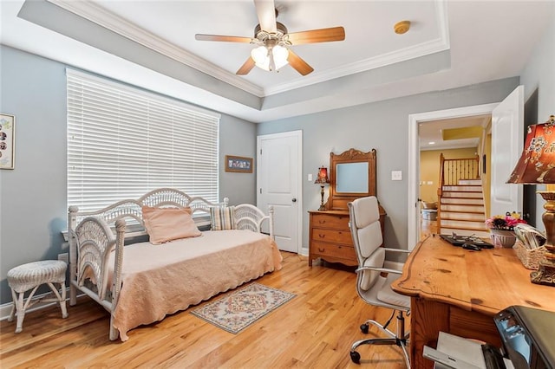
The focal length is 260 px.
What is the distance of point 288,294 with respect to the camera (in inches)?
109

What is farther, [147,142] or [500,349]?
[147,142]

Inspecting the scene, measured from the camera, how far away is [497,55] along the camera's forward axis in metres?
2.31

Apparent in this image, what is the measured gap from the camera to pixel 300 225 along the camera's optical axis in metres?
4.34

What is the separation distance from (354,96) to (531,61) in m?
1.68

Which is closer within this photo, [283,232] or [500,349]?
[500,349]

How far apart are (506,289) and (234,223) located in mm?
3184

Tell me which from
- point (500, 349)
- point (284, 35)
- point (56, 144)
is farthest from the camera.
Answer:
point (56, 144)

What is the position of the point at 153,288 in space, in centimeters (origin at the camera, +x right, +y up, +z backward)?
(-103, -87, -216)

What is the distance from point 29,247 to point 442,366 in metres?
3.16

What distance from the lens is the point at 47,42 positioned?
2.19 metres

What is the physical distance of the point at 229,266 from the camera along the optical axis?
2.82 metres

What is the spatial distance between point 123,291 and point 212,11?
7.87 ft

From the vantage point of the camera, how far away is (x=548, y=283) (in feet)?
3.45

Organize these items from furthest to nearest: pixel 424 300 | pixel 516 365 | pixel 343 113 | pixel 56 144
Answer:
pixel 343 113 > pixel 56 144 > pixel 424 300 > pixel 516 365

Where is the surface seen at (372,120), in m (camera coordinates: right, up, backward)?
(1.35, 0.90, -3.67)

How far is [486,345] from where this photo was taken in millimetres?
804

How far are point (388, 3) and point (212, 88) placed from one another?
2.13m

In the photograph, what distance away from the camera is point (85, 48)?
229 cm

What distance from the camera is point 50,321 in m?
2.20

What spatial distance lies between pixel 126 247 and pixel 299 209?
255 cm

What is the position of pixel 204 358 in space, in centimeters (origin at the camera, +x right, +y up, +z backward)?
(-50, -119, -177)

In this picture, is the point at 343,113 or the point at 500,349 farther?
the point at 343,113
